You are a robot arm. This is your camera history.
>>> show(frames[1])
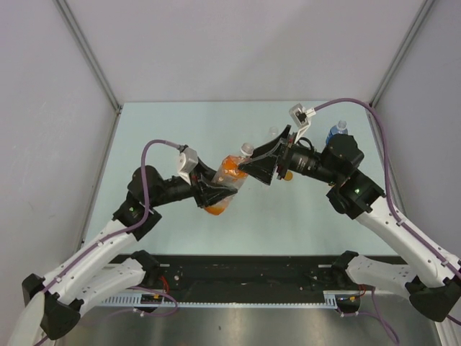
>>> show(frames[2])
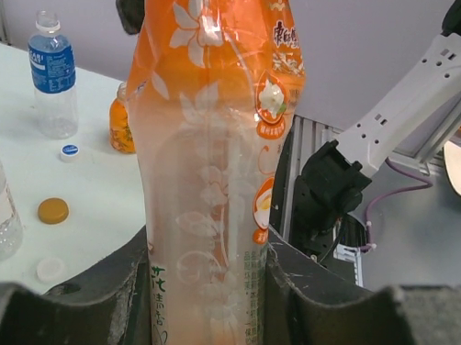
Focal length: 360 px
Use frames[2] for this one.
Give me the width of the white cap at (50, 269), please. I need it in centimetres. approximately 3.4 cm
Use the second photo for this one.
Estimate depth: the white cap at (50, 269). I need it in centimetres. approximately 44.3 cm
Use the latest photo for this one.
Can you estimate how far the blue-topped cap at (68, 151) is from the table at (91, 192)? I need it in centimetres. approximately 8.8 cm
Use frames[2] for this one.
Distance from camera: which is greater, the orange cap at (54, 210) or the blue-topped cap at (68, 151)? the blue-topped cap
